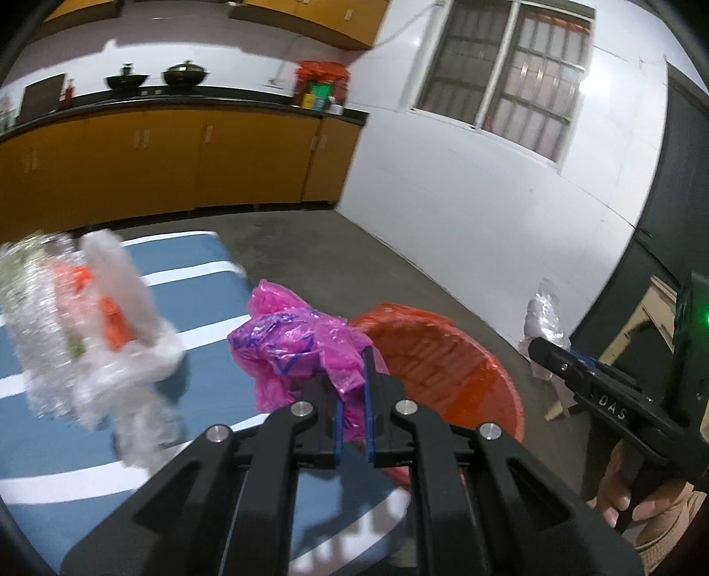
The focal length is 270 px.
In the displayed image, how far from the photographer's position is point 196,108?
105.6 centimetres

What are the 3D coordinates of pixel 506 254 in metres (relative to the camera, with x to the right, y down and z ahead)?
(0.822, -0.189, 1.285)

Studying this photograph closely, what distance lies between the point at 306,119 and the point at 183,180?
2.894 feet

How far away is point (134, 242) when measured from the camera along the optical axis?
0.362 meters

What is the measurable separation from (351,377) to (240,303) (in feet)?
0.940

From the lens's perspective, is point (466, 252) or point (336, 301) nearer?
point (336, 301)

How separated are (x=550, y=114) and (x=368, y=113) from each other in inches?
51.79

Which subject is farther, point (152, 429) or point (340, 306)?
point (340, 306)

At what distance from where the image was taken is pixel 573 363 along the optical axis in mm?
127

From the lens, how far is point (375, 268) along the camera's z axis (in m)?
1.605

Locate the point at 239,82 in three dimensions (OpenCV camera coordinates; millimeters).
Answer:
(-856, -1568, 1472)

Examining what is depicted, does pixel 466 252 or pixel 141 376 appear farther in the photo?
pixel 466 252

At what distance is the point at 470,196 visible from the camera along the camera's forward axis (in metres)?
1.375

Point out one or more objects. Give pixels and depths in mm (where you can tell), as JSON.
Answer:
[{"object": "blue striped table", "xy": [58, 452]}, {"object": "crumpled pink plastic bag", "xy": [293, 346], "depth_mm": 107}, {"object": "red trash bin", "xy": [443, 368], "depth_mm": 442}, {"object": "white wall", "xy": [465, 213], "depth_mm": 1421}]

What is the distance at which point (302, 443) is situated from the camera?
0.215 ft

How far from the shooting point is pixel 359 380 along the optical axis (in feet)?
0.309

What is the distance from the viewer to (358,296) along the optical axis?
1.325 meters

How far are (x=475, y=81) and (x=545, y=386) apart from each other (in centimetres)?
194.7
